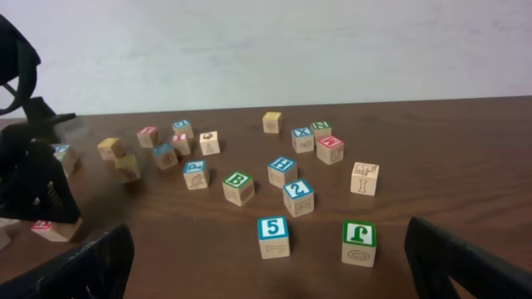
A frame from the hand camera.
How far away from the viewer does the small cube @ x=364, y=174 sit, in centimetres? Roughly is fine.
33

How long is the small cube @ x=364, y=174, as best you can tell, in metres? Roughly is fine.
0.04

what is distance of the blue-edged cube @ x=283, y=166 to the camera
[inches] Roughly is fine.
14

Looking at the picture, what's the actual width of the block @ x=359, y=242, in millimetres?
29

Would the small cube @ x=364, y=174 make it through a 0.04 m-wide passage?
yes

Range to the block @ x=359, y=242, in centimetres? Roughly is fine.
25

